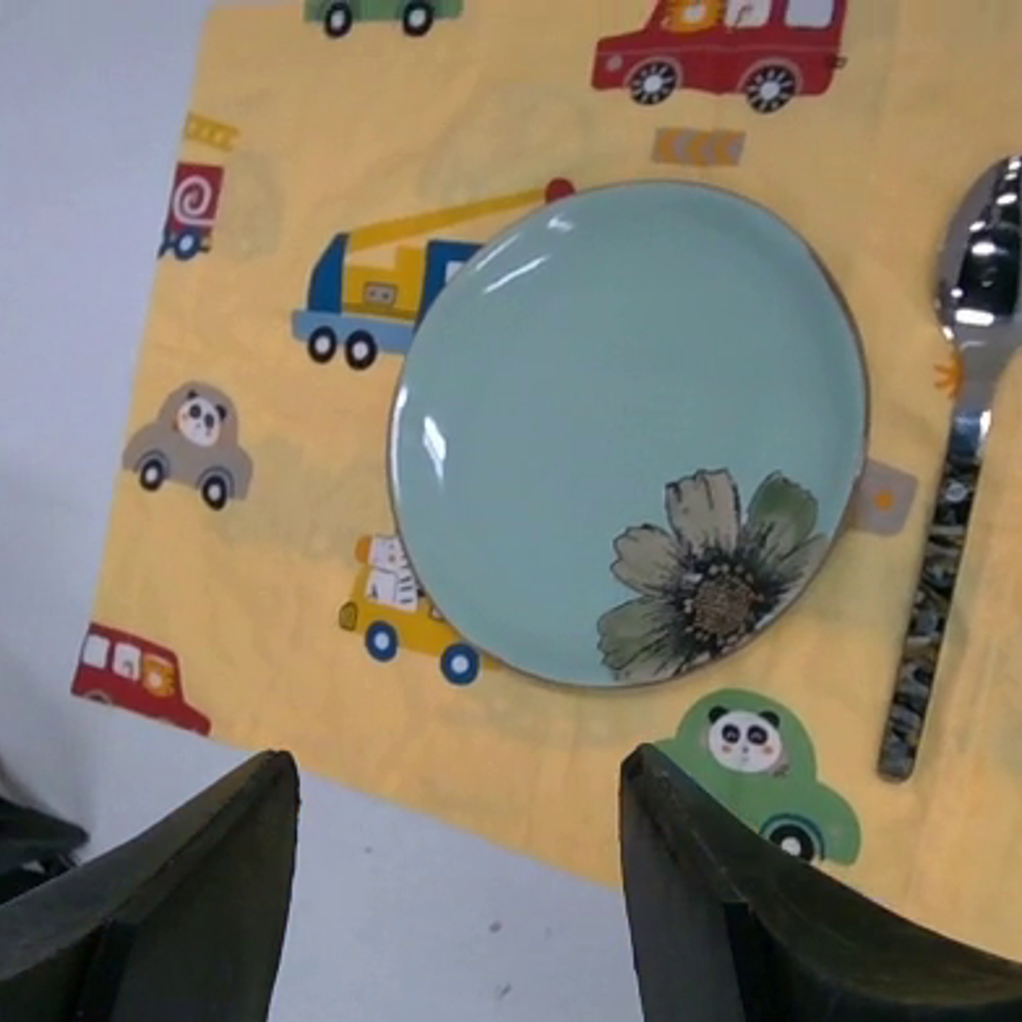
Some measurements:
Operator: For the pale green flowered plate, is its width over 30 centimetres?
A) No
B) Yes
Robot: A
Operator: In terms of distance to the camera, which is greater: the metal spoon or the pale green flowered plate?
A) the metal spoon
B) the pale green flowered plate
Robot: B
